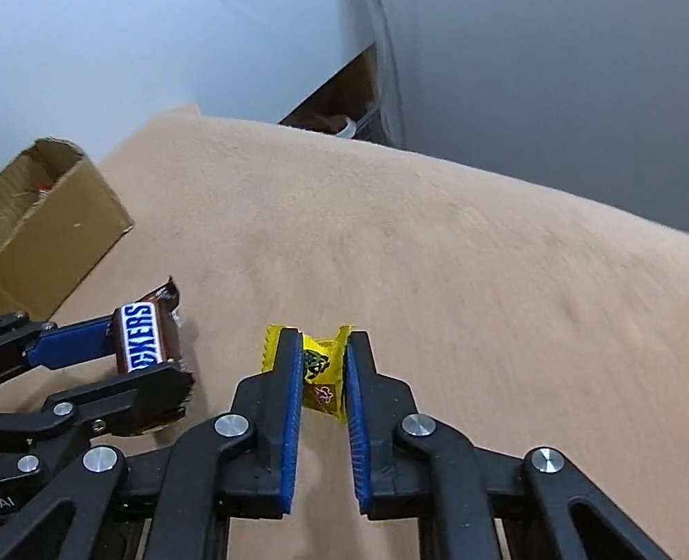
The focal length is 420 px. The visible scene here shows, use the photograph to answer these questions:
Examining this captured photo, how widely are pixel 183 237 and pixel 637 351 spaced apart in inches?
9.63

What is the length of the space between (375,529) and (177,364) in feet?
0.304

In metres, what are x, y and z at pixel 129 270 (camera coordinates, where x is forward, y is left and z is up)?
(0.241, 0.134, 0.004)

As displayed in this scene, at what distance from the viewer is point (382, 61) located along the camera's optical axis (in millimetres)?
671

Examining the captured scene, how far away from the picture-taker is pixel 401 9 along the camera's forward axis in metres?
0.565

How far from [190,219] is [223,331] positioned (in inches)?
3.78

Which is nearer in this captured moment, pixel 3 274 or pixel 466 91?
pixel 3 274

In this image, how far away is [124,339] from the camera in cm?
15.6

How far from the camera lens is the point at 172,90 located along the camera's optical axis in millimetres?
421

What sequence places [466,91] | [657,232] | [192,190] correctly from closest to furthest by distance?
[657,232] → [192,190] → [466,91]

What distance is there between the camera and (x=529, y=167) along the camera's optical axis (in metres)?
0.649

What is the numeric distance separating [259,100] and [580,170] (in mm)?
500

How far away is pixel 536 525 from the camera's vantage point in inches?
2.44

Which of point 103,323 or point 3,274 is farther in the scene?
point 3,274

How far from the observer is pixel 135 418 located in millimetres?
134

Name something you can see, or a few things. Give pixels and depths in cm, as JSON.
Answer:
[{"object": "small yellow candy packet", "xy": [320, 372], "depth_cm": 12.6}]

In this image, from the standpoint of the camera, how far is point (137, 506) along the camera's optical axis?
0.065 meters

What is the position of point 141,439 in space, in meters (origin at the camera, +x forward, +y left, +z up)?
(0.167, 0.090, -0.074)
